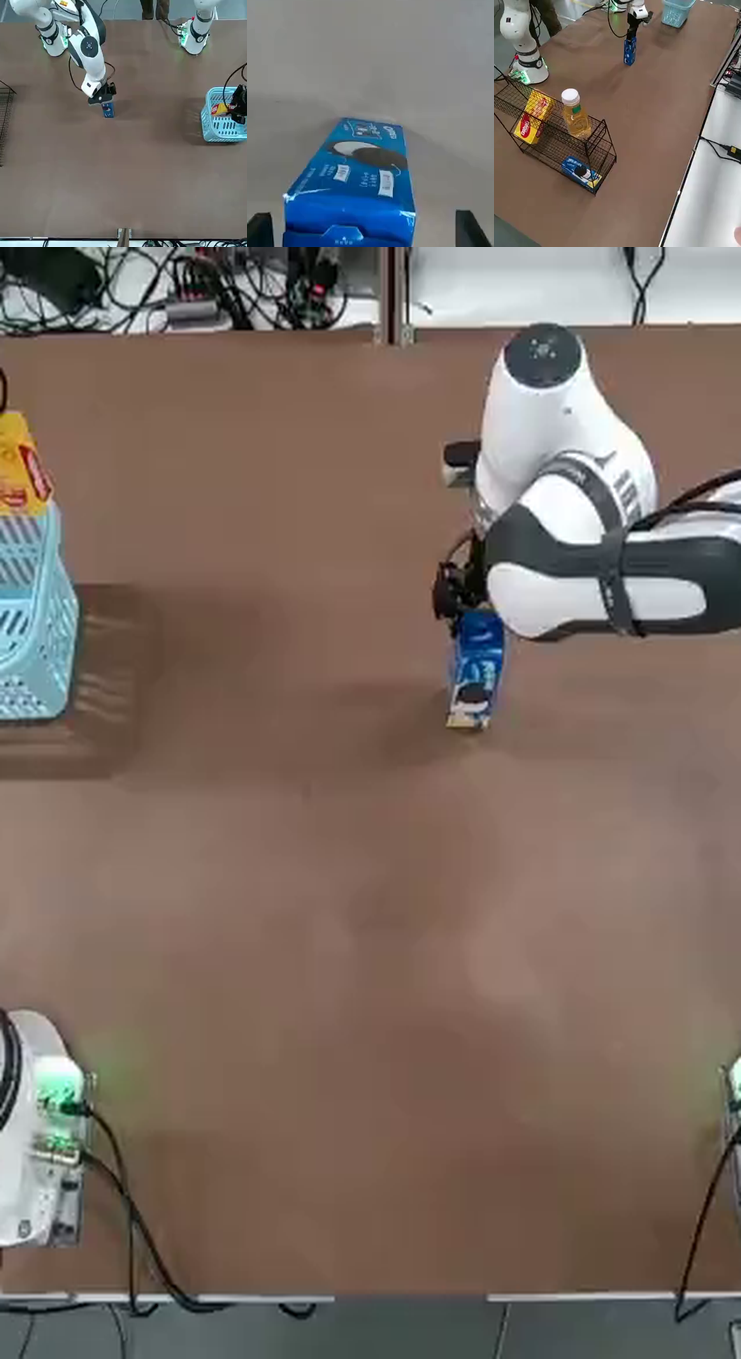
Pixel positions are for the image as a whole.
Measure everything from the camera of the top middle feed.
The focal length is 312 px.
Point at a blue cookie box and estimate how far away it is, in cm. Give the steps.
Location: (354, 192)
Opposite edges: (284, 205), (415, 213)
Size in pixels = √((415 − 284)² + (213 − 205)²) = 131 px
Real size ≈ 5.9 cm
Distance = focal length × real size / size in pixels = 312 × 5.9 / 131 = 14.1 cm
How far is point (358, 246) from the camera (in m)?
0.139
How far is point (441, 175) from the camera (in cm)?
31.5
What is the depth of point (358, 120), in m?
0.301
